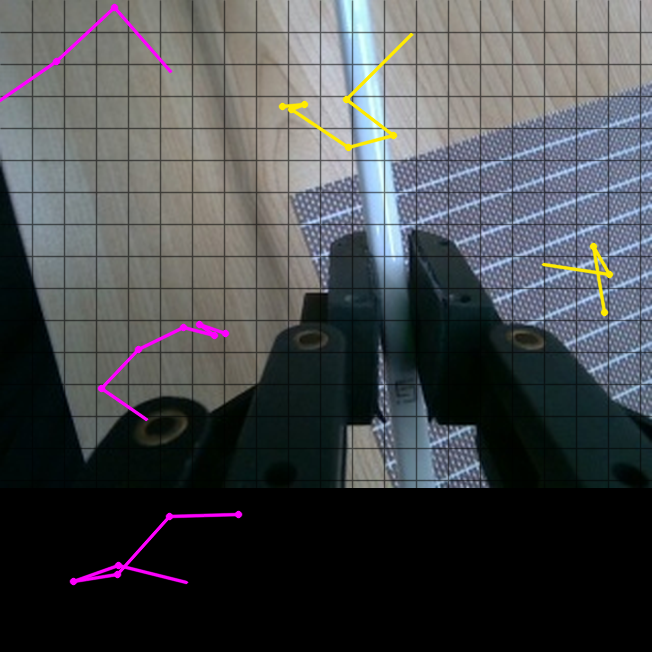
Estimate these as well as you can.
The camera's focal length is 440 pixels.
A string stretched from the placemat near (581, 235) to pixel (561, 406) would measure 14.3 cm.
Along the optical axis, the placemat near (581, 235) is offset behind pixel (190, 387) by 2.3 cm.
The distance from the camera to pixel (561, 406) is 5.4 cm.
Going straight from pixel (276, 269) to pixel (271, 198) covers 2.6 cm.
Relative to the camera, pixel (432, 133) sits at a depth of 17.5 cm.
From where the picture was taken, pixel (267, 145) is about 16.8 cm away.
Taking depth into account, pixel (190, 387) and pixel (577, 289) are 14.9 cm apart.
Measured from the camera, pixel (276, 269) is 16.0 cm away.
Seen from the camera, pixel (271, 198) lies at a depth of 16.5 cm.
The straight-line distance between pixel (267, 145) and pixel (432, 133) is 6.5 cm.
